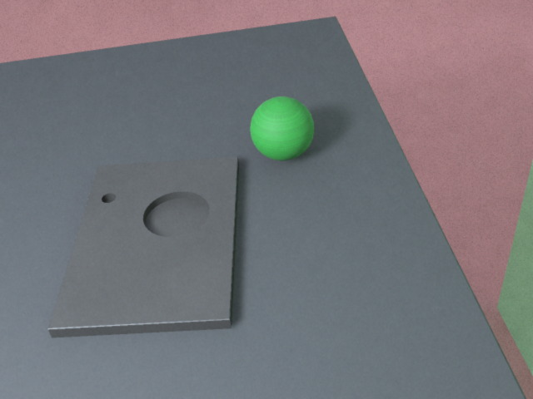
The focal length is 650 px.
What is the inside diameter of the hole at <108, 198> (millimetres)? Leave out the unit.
12
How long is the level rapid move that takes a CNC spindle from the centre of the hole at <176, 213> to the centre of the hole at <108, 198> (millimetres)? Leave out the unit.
62
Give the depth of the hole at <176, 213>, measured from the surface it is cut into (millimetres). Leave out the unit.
7
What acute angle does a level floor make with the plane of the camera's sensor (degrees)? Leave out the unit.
49
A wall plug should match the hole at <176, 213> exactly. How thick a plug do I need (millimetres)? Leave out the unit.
52
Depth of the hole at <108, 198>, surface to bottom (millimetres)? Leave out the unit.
7
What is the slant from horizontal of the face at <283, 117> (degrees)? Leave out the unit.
36
